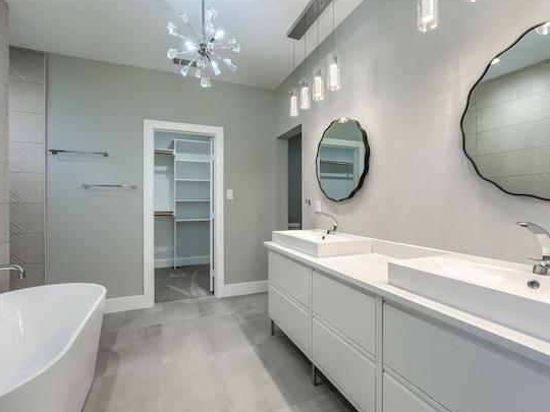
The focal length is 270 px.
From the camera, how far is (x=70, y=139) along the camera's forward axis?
9.30 feet

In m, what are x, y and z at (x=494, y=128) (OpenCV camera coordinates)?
(0.98, -0.35, 1.20)

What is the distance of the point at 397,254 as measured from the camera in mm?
1690

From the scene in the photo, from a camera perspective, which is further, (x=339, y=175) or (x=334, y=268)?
(x=339, y=175)

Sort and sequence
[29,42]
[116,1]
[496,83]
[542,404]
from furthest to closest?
[29,42] → [116,1] → [496,83] → [542,404]

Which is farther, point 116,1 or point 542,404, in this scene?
point 116,1

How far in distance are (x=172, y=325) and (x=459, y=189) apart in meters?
2.61

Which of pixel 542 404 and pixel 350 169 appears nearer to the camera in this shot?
pixel 542 404

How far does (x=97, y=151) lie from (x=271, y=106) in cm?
212

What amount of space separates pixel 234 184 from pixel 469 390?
9.79 feet

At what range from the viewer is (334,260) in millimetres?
1650

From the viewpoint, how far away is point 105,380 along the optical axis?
1.84 m

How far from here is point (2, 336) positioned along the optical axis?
173cm

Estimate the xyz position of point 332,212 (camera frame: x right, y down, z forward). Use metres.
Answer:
(0.53, 0.06, 2.47)

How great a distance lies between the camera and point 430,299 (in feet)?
3.24

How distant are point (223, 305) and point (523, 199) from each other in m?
2.82

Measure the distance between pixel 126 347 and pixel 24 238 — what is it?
1530 millimetres

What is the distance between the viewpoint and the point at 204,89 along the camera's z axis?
10.9 ft

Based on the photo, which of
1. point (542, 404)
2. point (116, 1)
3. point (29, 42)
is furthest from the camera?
point (29, 42)

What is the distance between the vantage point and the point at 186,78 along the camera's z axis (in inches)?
127

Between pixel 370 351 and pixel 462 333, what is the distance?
0.49 meters

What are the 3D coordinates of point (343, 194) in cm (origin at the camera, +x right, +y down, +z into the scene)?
(57, -9, 226)

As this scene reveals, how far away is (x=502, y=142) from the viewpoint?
3.85 ft
